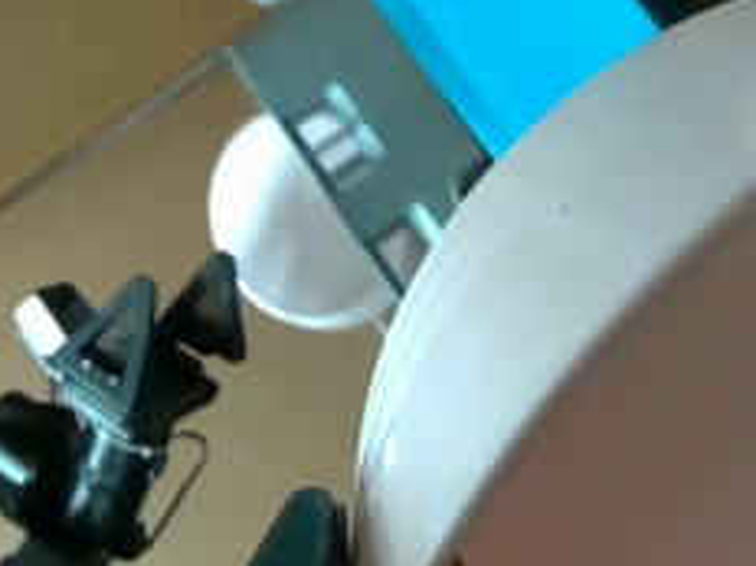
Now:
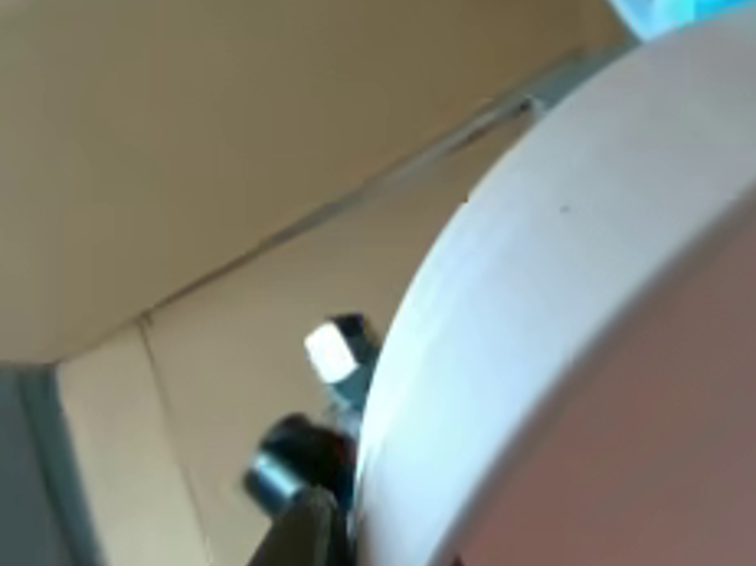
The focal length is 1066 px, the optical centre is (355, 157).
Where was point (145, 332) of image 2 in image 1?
out of view
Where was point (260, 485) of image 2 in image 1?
out of view
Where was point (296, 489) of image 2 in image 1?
[20, 467]
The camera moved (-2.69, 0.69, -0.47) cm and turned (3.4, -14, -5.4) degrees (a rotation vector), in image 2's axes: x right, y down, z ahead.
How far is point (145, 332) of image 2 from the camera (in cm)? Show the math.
In image 1: out of view, so can't triangulate
Estimated depth ≈ 116.4 cm
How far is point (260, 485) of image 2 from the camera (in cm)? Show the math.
In image 1: out of view, so can't triangulate
Estimated depth ≈ 74.7 cm
